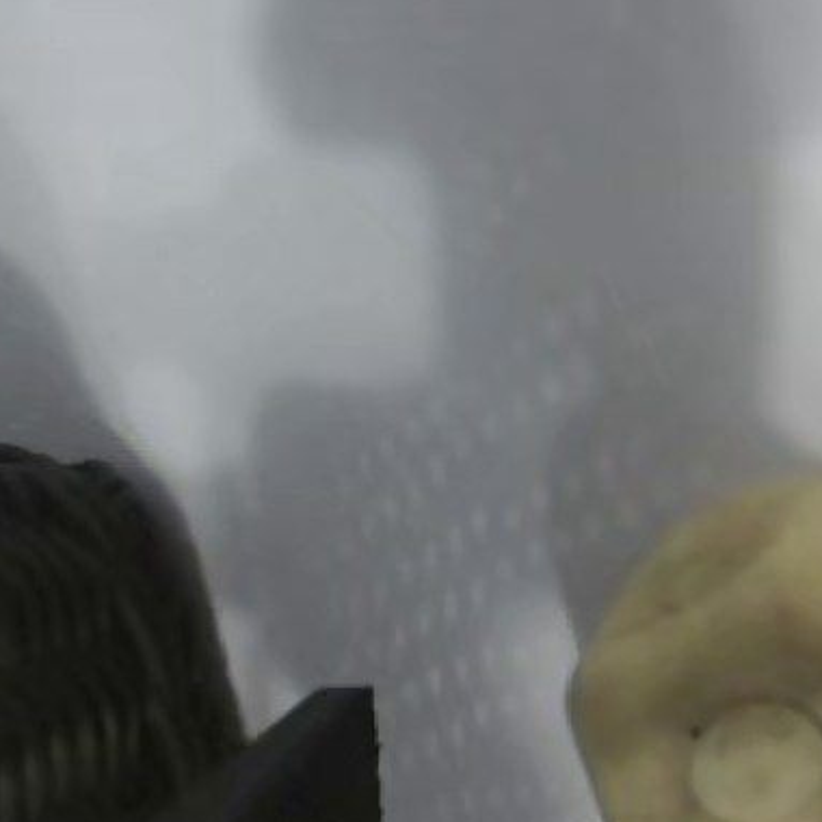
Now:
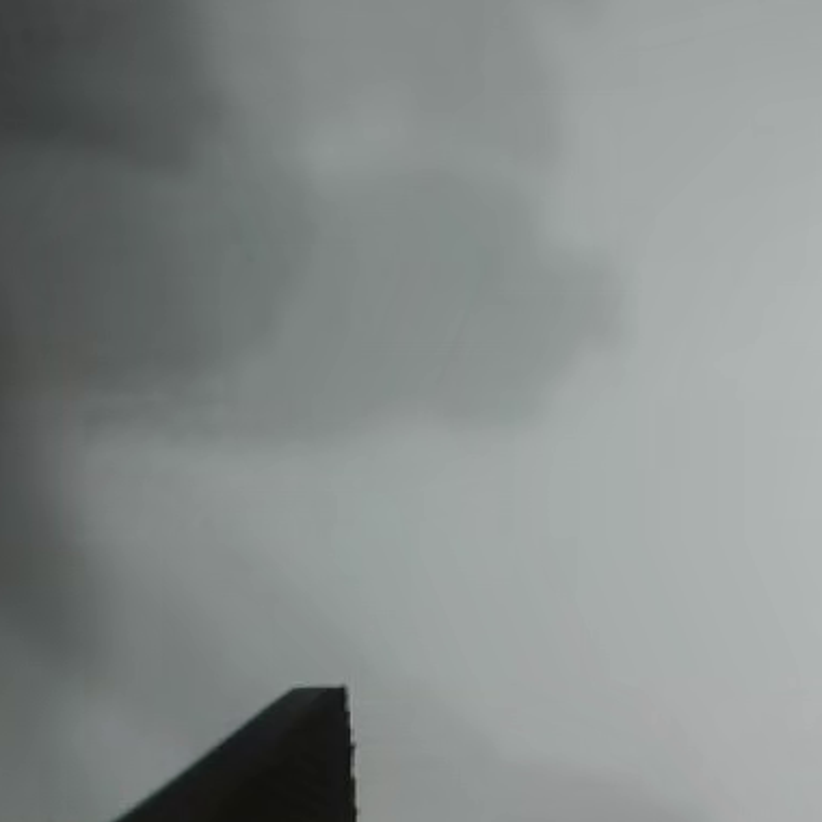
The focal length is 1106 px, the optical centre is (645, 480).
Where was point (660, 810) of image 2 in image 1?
out of view
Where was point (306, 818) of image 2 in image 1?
on the gripper
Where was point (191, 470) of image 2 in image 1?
out of view
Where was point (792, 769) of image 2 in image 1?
out of view
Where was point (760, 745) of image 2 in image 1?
out of view
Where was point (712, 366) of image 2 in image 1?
out of view
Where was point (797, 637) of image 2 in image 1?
out of view
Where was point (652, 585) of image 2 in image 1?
out of view
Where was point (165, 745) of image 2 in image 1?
out of view
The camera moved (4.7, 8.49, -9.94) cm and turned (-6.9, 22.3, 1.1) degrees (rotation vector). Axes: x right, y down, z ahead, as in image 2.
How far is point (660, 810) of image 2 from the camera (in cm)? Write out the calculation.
Match in image 1: out of view, so can't triangulate
Estimated depth ~ 30.9 cm
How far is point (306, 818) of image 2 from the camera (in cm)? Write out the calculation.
Match in image 1: it moves with the camera, so can't triangulate
Estimated depth ~ 10.7 cm
